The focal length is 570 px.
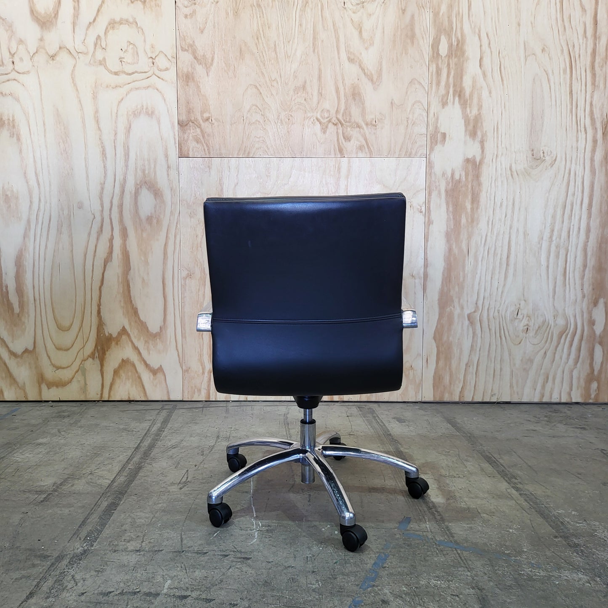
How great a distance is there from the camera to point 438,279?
110 inches

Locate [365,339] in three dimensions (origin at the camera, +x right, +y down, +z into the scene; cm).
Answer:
(16, 10, 152)

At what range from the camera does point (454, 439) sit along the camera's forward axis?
2.35m

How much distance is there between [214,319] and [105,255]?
1.46 meters

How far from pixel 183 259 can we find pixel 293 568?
1715mm

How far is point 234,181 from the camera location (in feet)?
8.96

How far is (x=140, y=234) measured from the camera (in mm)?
2770

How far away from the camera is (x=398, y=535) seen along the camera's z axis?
62.5 inches

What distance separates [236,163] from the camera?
2717 millimetres

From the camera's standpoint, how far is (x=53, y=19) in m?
2.65

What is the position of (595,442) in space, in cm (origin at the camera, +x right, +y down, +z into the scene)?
(120, 57, 234)

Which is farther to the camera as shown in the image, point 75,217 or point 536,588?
point 75,217

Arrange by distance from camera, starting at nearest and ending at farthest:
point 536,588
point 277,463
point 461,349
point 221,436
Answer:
point 536,588 < point 277,463 < point 221,436 < point 461,349

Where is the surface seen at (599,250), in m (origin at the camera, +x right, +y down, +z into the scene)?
(1.43, -0.26, 2.75)

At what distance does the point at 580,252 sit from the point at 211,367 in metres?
1.92

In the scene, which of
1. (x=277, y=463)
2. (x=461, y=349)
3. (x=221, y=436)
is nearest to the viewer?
(x=277, y=463)

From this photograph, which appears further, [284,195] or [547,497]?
[284,195]

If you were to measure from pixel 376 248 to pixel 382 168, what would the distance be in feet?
4.55

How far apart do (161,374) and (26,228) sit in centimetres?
97

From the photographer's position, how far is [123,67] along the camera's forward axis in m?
2.68

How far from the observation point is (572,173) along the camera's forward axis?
272 centimetres

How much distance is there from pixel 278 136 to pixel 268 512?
1.74 meters
